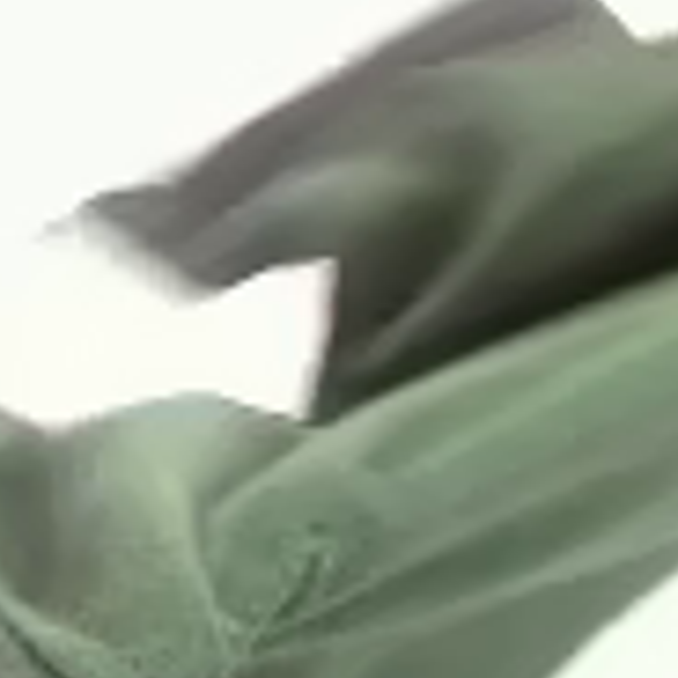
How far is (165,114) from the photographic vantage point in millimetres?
576

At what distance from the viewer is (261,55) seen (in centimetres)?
59.2

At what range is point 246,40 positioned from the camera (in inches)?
23.30

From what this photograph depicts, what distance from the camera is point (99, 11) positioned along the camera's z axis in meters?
0.578

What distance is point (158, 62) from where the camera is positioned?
0.580 metres

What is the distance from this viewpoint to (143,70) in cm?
57.8

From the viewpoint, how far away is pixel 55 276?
1.807 feet

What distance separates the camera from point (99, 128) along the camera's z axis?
56.8 centimetres

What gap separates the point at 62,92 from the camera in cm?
56.7
